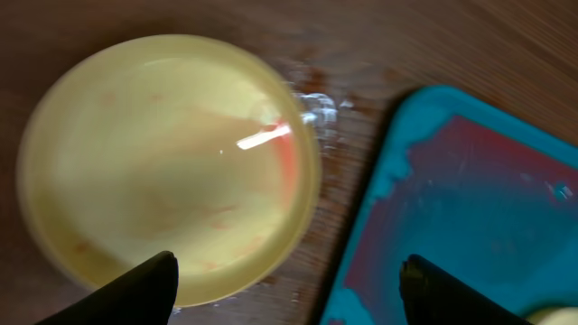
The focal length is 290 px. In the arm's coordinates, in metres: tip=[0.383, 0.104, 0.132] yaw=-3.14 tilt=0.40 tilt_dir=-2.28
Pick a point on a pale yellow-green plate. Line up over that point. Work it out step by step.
Pale yellow-green plate: at (169, 159)
Going straight down, the gripper lands at: (242, 180)
Gap right in the image ≈ -0.052 m
Gap up in the image ≈ 0.018 m
Image right, in the arm's axes = (cos(yaw), sin(yaw)) = (cos(-3.14), sin(-3.14)) = (-1.000, -0.002)
Image up, in the arm's axes = (-sin(yaw), cos(yaw)) = (0.002, -1.000)
Move = gap right × image right + gap up × image up = -0.052 × (-1.000, -0.002) + 0.018 × (0.002, -1.000) = (0.052, -0.018) m
Target = tip + move = (0.383, 0.104) + (0.052, -0.018) = (0.435, 0.086) m
Length of the move = √(0.052² + (-0.018)²) = 0.055 m
Lined up to begin with (within 0.02 m)? 0.055 ≥ 0.02, so no
